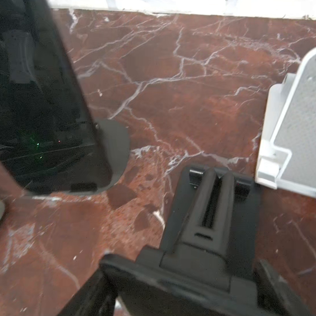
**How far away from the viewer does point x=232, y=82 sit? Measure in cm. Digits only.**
22

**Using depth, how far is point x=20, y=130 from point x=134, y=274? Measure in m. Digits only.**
0.11

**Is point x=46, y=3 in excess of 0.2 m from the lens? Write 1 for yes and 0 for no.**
0

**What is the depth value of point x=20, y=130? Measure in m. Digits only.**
0.13

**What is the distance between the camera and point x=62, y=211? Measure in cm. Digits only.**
19

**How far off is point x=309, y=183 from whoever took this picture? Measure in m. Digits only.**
0.14

